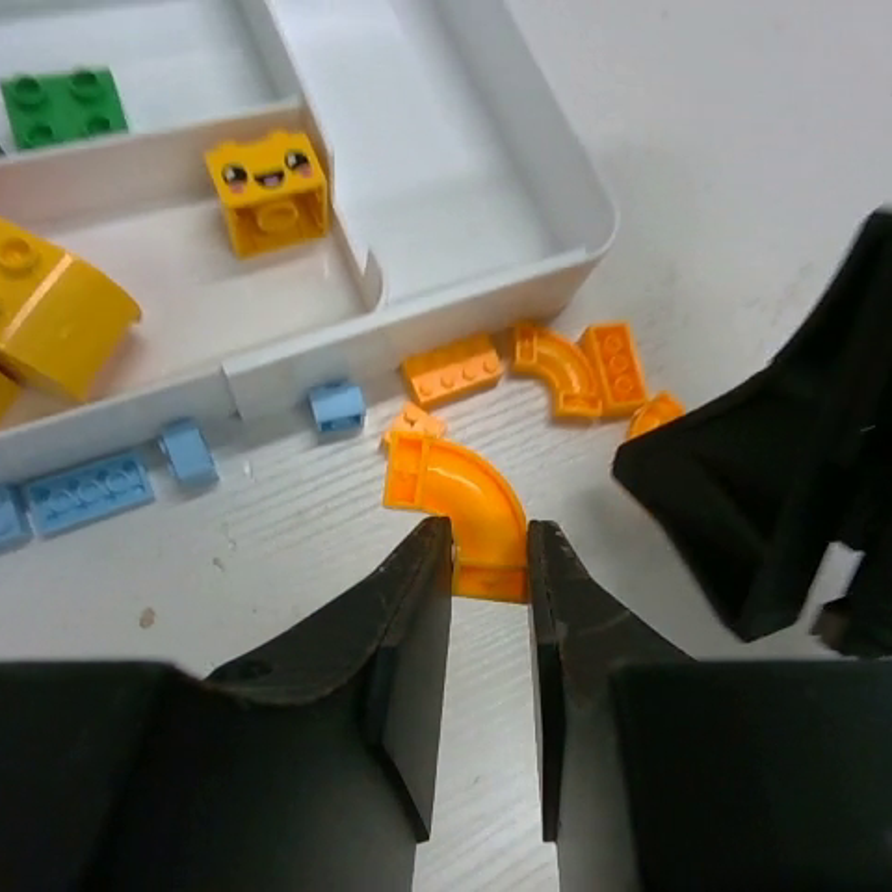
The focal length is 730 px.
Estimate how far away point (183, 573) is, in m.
0.219
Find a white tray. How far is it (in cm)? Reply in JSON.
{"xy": [474, 209], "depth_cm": 27.8}
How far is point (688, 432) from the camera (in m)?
0.205
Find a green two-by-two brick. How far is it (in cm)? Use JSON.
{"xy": [52, 110], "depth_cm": 22.1}
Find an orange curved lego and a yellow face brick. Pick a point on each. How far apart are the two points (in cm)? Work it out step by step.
Orange curved lego: pixel (545, 354), depth ≈ 26.5 cm
Yellow face brick: pixel (272, 184), depth ≈ 22.1 cm
Gap in the image plane ≈ 9.6 cm
Depth gap = 26.5 - 22.1 = 4.4 cm
Straight-line distance = sqrt(gap in the image plane^2 + depth gap^2) = sqrt(9.6^2 + 4.4^2) = 10.6 cm
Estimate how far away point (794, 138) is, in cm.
34.0
